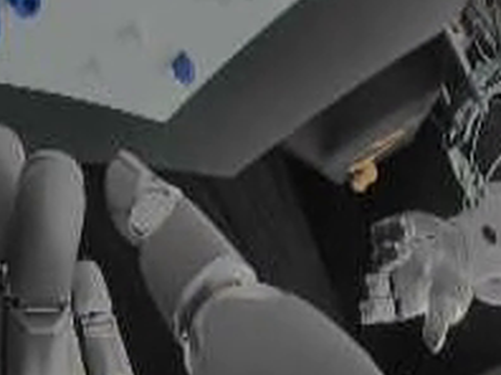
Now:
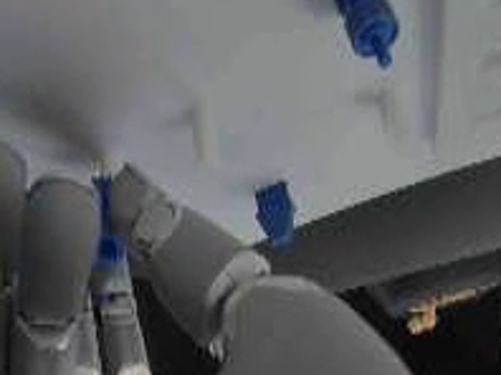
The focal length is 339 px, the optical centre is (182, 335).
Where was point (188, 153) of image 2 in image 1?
[131, 49]
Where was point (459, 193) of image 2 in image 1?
[304, 26]
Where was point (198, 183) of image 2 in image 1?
[138, 67]
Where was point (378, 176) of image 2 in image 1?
[237, 31]
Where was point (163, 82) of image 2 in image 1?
[117, 17]
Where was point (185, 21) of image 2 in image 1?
out of view
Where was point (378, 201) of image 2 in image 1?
[249, 49]
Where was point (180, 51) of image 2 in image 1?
[122, 2]
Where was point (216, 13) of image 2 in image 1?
out of view
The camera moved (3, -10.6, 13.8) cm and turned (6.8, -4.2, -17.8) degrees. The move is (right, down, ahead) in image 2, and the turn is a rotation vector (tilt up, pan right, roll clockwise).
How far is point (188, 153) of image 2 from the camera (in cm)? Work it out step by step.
In image 1: (131, 49)
Lens distortion: too large to triangulate
Depth by eye ~ 13.9 cm
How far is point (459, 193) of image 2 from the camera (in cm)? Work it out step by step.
In image 1: (304, 26)
Lens distortion: too large to triangulate
Depth by eye ~ 20.8 cm
